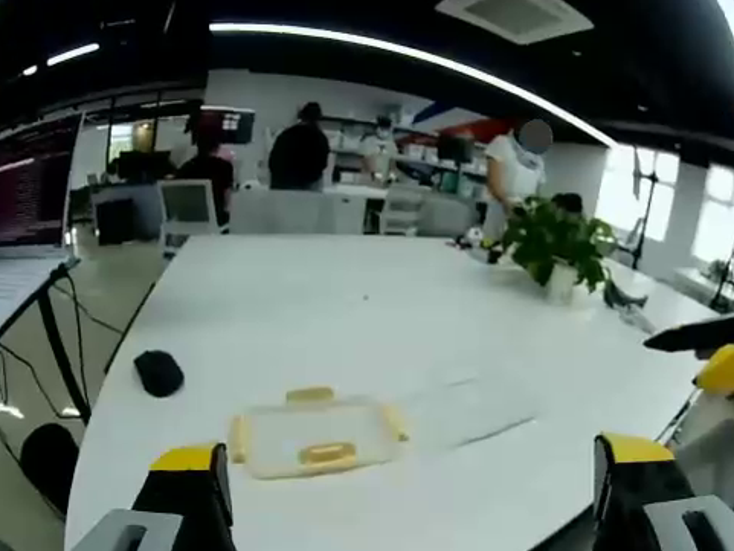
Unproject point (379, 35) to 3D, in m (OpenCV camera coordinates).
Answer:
(0.029, -2.833, 3.059)

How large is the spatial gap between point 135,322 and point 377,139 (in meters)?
4.699

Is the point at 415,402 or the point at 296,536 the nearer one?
the point at 296,536

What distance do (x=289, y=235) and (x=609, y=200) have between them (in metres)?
5.546

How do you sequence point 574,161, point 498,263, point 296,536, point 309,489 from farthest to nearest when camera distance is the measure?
point 574,161, point 498,263, point 309,489, point 296,536

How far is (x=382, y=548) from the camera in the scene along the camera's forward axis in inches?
8.33

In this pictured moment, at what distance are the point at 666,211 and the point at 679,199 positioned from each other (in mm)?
343

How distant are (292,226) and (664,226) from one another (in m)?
5.419

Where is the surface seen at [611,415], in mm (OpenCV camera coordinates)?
(385, 224, 372)

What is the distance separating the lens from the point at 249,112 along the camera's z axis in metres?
2.683

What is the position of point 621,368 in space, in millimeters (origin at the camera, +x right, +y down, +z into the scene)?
(532, 193, 505)

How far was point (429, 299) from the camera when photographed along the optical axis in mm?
766

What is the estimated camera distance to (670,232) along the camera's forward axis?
10.952ft

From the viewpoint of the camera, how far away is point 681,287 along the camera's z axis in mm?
2375

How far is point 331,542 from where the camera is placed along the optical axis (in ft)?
0.706

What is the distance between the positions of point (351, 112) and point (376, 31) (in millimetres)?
1773

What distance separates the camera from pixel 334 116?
468.0 centimetres

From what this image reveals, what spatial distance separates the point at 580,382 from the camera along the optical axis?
46.4 cm

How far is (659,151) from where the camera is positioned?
3.388 metres

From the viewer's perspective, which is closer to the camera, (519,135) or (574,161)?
(519,135)

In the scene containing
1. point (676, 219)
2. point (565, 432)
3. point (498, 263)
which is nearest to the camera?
point (565, 432)

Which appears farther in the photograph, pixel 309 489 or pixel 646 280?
pixel 646 280

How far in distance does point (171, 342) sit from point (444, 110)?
5.802 meters
